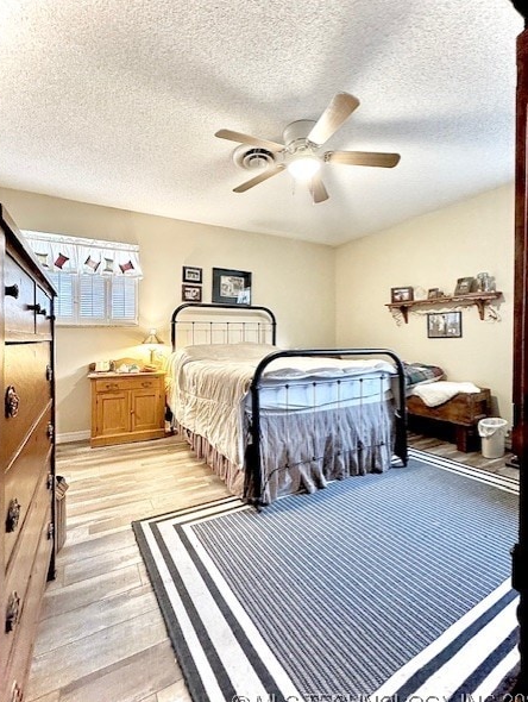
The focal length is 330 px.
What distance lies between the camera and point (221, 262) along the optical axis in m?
4.80

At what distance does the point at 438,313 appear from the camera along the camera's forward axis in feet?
14.1

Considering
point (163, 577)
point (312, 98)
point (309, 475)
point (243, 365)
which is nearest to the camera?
point (163, 577)

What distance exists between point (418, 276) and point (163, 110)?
12.0 ft

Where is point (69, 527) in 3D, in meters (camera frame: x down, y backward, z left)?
(1.09, -2.10, 1.20)

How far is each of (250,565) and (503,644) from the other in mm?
1079

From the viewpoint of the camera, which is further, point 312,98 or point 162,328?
point 162,328

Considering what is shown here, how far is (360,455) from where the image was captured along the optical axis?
110 inches

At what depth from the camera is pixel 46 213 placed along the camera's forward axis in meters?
3.76

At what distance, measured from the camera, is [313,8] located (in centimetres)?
154

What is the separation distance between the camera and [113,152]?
9.24 feet

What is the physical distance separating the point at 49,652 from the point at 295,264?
508cm

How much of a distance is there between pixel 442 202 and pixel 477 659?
427 centimetres

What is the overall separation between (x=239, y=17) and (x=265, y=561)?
2.75m

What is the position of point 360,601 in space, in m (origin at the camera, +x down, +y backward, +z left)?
(1.10, -1.50, -0.43)

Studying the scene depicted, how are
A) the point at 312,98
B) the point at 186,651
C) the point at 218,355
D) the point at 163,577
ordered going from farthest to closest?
1. the point at 218,355
2. the point at 312,98
3. the point at 163,577
4. the point at 186,651

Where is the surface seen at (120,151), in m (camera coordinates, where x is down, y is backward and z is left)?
(-1.70, -2.79, 1.21)

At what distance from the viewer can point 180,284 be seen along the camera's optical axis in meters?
4.51

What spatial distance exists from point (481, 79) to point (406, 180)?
1407mm

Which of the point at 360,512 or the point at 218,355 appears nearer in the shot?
the point at 360,512

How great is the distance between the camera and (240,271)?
4948 mm

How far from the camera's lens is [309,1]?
1.51 m

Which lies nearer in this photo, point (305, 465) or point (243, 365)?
point (305, 465)
